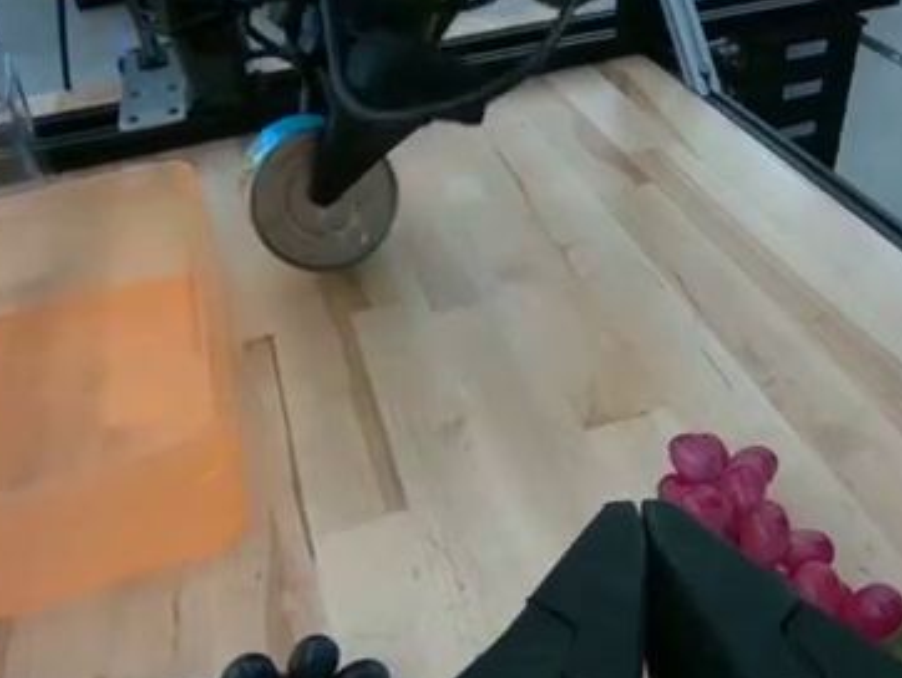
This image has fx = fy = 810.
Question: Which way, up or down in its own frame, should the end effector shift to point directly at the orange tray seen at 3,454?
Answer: Shift down.

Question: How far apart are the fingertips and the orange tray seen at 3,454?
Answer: Looks like 404 millimeters.

